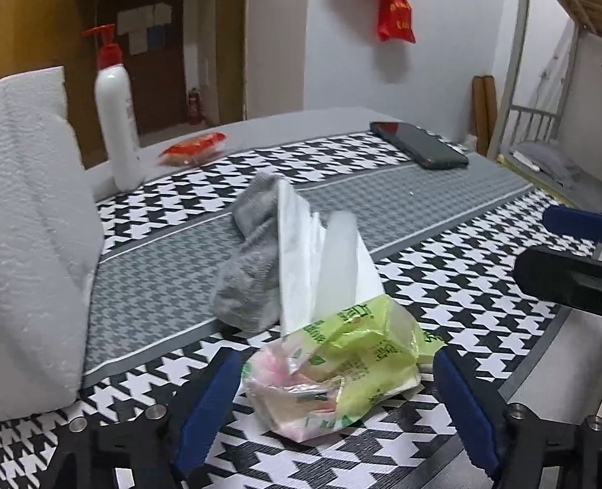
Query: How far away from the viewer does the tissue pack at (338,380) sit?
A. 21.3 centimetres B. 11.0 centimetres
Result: B
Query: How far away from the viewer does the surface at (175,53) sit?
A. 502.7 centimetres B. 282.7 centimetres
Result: B
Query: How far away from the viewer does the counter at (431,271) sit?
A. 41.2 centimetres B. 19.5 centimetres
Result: B
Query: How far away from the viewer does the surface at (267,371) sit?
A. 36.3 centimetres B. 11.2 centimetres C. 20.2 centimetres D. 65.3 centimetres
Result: B
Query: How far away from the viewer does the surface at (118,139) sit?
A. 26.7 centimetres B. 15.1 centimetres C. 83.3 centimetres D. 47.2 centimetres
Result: A
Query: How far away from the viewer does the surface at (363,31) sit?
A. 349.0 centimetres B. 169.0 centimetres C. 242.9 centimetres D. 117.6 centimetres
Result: D
